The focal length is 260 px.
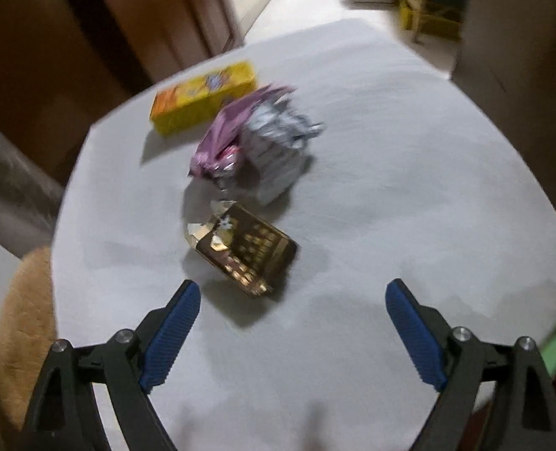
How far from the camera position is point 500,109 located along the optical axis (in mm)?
444

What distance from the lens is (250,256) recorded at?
171mm

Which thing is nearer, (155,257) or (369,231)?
(369,231)

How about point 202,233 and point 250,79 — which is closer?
point 202,233

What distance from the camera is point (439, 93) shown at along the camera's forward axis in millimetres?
228

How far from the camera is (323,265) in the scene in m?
0.185

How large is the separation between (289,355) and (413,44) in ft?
4.598

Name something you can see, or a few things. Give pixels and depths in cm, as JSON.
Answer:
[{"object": "yellow-orange carton", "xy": [203, 97], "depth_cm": 24.2}, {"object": "grey-white table", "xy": [421, 159], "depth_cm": 20.2}]

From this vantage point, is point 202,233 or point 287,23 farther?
point 287,23

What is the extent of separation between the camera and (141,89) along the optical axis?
442 millimetres

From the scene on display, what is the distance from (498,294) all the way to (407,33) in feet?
4.772

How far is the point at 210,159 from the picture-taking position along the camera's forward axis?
212 millimetres

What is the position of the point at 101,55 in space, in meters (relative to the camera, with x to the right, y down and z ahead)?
(-0.347, -0.316, 0.323)

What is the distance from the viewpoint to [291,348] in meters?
0.167

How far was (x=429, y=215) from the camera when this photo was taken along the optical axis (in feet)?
0.598

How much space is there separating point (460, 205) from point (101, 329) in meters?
0.352

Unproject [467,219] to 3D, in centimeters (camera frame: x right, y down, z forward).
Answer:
(15.7, -0.3, 17.3)

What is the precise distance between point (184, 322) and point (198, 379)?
110mm
